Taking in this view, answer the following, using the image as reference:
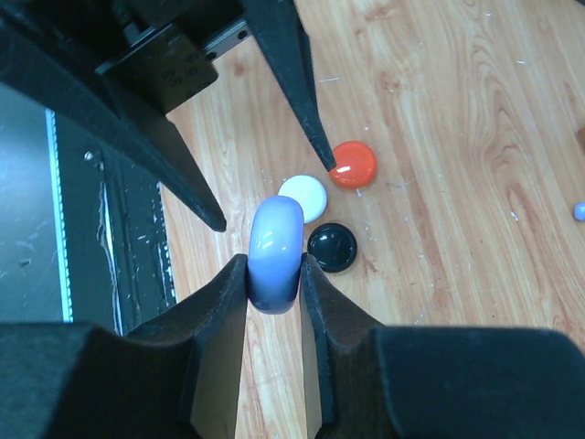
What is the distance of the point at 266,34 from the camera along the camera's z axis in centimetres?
13.6

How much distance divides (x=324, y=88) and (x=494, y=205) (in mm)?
214

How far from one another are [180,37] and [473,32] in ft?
1.16

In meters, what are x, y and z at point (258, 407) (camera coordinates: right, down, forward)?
(-0.031, 0.185, 0.344)

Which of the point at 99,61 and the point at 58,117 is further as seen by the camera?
the point at 58,117

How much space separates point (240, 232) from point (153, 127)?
8.70 inches

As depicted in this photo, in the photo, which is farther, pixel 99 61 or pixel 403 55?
pixel 403 55

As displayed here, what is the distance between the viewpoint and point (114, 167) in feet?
1.33

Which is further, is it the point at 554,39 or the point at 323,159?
the point at 554,39

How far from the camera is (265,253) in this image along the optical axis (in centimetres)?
12.8

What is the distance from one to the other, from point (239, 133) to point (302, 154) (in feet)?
0.25

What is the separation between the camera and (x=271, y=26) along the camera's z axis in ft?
0.44

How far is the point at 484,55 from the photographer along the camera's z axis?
375mm

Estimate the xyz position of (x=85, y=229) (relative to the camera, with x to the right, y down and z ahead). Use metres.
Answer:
(-0.229, 0.013, 0.396)

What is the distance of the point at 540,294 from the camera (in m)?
0.33

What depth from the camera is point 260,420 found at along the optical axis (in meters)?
0.34

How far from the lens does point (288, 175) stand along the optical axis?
1.247ft

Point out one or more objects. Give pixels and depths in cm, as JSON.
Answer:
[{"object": "glossy lavender egg-shaped plastic case", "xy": [277, 233], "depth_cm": 13.0}]
